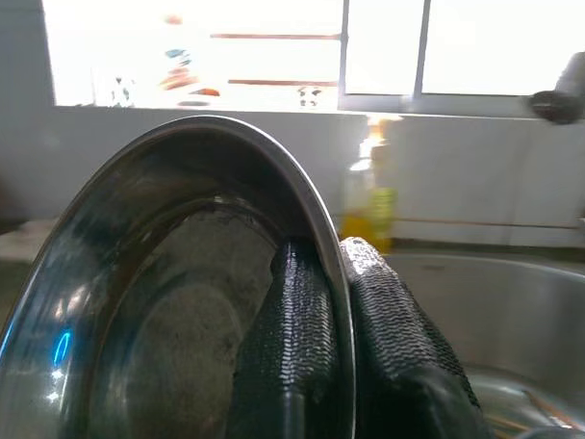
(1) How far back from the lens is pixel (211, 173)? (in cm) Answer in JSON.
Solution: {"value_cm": 14.2}
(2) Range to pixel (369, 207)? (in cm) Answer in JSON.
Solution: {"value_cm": 51.2}
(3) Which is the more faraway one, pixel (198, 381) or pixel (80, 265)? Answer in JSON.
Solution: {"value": "pixel (80, 265)"}
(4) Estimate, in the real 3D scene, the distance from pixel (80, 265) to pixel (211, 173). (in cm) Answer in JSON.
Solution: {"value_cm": 7.8}
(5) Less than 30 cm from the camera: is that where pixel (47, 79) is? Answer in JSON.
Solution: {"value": false}
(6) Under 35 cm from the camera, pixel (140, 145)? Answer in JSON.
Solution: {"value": true}
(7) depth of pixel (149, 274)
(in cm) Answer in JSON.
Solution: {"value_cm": 17.2}
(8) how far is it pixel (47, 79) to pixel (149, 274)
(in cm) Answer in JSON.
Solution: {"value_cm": 56.9}
